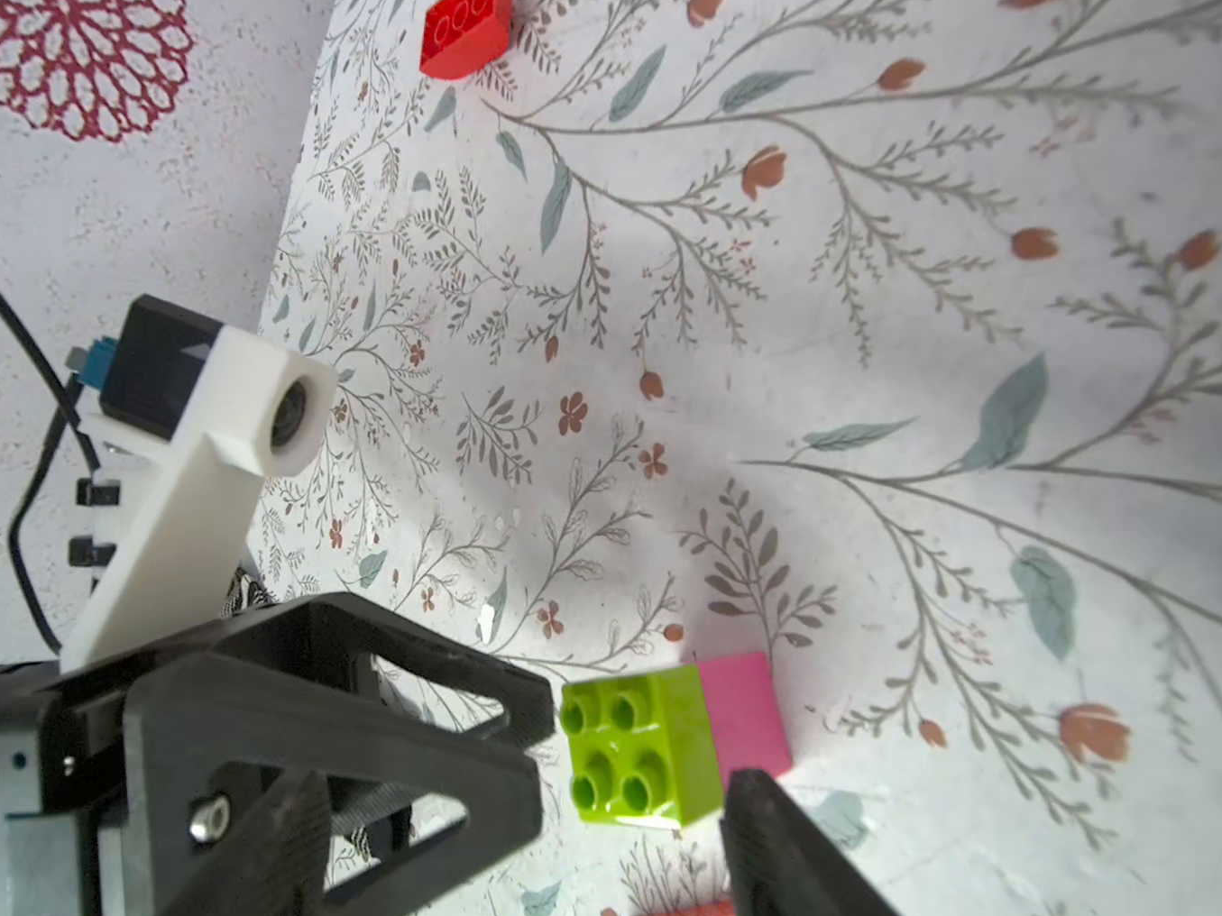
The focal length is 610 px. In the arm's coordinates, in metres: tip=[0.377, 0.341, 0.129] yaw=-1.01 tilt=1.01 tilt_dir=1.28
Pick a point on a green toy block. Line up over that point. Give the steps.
Green toy block: pixel (636, 723)
Where the gripper would land: (816, 721)
Error right in the picture ≈ -0.019 m
Error up in the picture ≈ 0.004 m
Picture right, in the arm's axes = (cos(yaw), sin(yaw)) = (cos(-1.01), sin(-1.01)) = (0.532, -0.847)
Picture up, in the arm's axes = (-sin(yaw), cos(yaw)) = (0.847, 0.532)
Move = error right × picture right + error up × picture up = -0.019 × (0.532, -0.847) + 0.004 × (0.847, 0.532) = (-0.007, 0.018) m
Goal = tip + move = (0.377, 0.341) + (-0.007, 0.018) = (0.370, 0.359) m
Length of the move = √((-0.007)² + 0.018²) = 0.019 m
Lined up already (within 0.02 m)? 0.019 < 0.02, so yes
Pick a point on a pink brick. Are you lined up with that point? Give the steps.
Pink brick: pixel (744, 715)
Where the gripper would land: (816, 721)
Error right in the picture ≈ -0.011 m
Error up in the picture ≈ 0.002 m
Picture right, in the arm's axes = (cos(yaw), sin(yaw)) = (cos(-1.01), sin(-1.01)) = (0.532, -0.847)
Picture up, in the arm's axes = (-sin(yaw), cos(yaw)) = (0.847, 0.532)
Move = error right × picture right + error up × picture up = -0.011 × (0.532, -0.847) + 0.002 × (0.847, 0.532) = (-0.004, 0.010) m
Goal = tip + move = (0.377, 0.341) + (-0.004, 0.010) = (0.373, 0.351) m
Length of the move = √((-0.004)² + 0.010²) = 0.011 m
Lined up (within 0.02 m)? 0.011 < 0.02, so yes
